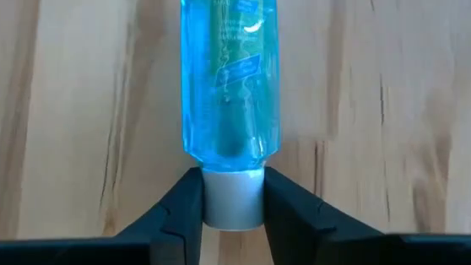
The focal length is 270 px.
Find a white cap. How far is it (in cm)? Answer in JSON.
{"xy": [232, 188], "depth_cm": 8.6}
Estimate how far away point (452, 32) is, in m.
0.098
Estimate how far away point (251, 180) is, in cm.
8.8
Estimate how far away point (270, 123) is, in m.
0.089
